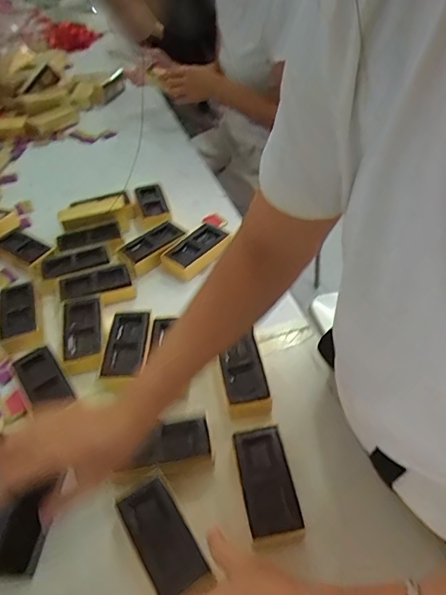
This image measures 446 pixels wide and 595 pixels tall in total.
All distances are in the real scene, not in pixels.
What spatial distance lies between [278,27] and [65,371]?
31.69 inches

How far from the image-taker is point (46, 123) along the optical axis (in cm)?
114.9

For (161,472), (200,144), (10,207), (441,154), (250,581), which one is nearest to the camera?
(441,154)

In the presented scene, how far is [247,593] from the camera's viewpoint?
33.7 cm

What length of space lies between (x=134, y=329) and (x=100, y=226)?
255 mm

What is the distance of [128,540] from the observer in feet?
1.425

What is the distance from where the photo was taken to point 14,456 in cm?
35.3

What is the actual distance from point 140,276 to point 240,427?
30.4 centimetres

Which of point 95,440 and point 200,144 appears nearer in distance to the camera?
point 95,440

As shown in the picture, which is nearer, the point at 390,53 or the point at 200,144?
the point at 390,53

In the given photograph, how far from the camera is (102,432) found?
0.369 m

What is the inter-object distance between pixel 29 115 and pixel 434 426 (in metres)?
1.264

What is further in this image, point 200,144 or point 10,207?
point 200,144

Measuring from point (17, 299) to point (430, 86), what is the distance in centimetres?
61.8

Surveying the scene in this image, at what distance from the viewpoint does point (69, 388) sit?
0.579 meters

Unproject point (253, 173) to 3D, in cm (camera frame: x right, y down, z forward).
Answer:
(8.4, -34.3, 120.1)

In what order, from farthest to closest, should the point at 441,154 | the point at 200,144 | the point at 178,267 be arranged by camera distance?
the point at 200,144, the point at 178,267, the point at 441,154

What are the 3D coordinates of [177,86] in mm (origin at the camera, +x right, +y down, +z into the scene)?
(-105, -488, 1004)

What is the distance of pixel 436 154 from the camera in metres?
0.220

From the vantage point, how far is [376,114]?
0.241 metres

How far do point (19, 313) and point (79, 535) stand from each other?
34.3cm

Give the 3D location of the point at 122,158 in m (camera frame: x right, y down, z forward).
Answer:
(-0.263, -0.365, 1.142)

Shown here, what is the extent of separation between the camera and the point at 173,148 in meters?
1.123
